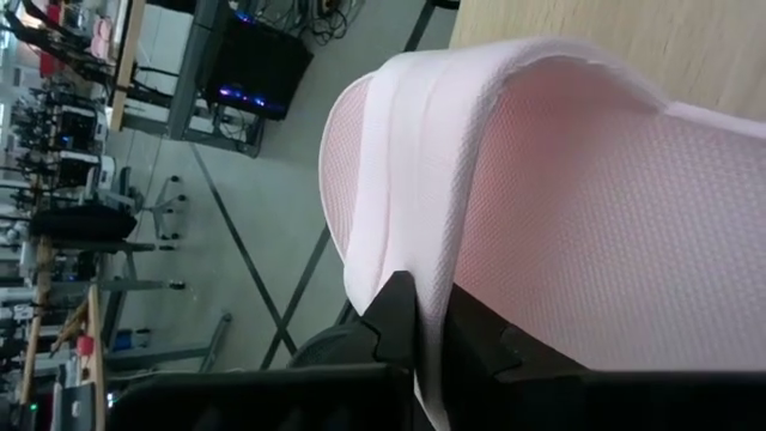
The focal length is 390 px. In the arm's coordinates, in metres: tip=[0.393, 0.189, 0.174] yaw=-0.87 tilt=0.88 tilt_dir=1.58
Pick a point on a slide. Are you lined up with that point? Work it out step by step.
Slide: pixel (432, 358)
Going straight down, the gripper lands at: (510, 286)
Error right in the picture ~ 0.015 m (measured in the arm's xy plane; from this camera angle, the point appears left of the landing spot)
Error up in the picture ~ -0.016 m
Picture right, in the arm's axes = (cos(yaw), sin(yaw)) = (cos(-0.87), sin(-0.87)) = (0.645, -0.764)
Picture up, in the arm's axes = (-sin(yaw), cos(yaw)) = (0.764, 0.645)
Move = error right * picture right + error up * picture up = 0.015 * (0.645, -0.764) + (-0.016) * (0.764, 0.645) = (-0.003, -0.022) m
Target = tip + move = (0.393, 0.189) + (-0.003, -0.022) = (0.390, 0.167) m
Distance to move = sqrt((-0.003)**2 + (-0.022)**2) = 0.022 m
Lined up (within 0.02 m)? 0.022 >= 0.02, so no
